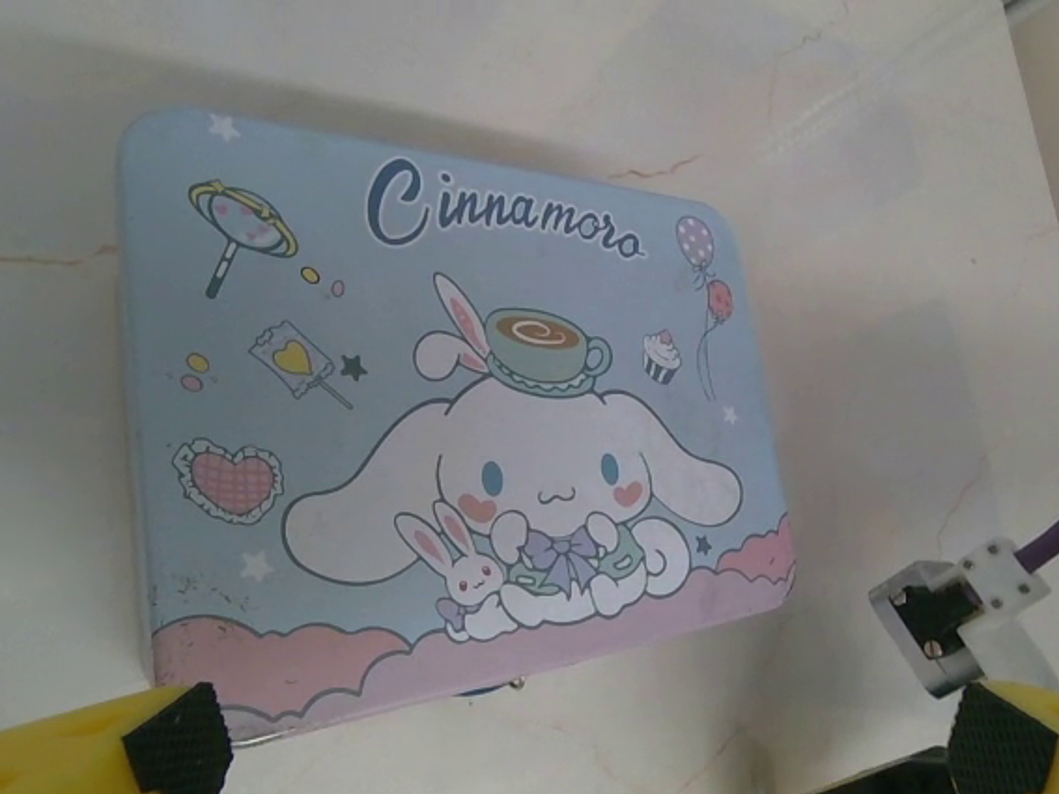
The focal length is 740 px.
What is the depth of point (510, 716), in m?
0.245
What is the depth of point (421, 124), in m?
0.272
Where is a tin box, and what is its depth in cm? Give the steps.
Position in the image: (458, 393)
Edges: (437, 155), (475, 690)
Span in pixels = sqrt((475 - 437)^2 + (690 - 155)^2) = 536 px
Physical span: about 12.8 cm
Depth = focal length * physical span / span in pixels = 740 * 12.8 / 536 = 17.7 cm
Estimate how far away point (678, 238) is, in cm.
22.5
